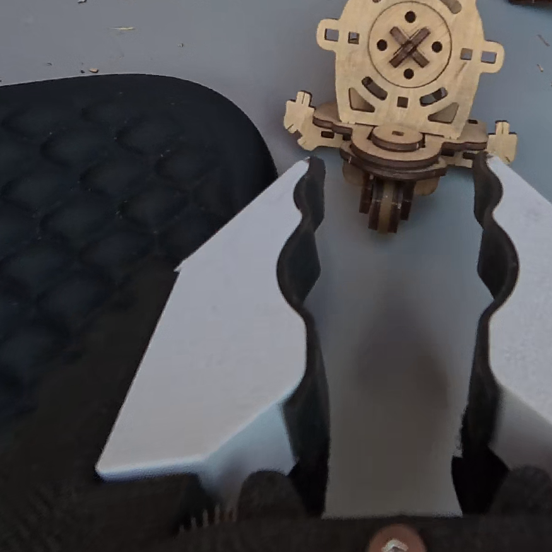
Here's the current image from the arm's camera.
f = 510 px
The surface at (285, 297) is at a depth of 9.1 centimetres.
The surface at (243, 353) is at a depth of 8.3 centimetres.
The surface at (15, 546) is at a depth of 6.9 centimetres.
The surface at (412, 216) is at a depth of 16.1 centimetres.
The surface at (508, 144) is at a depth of 14.6 centimetres.
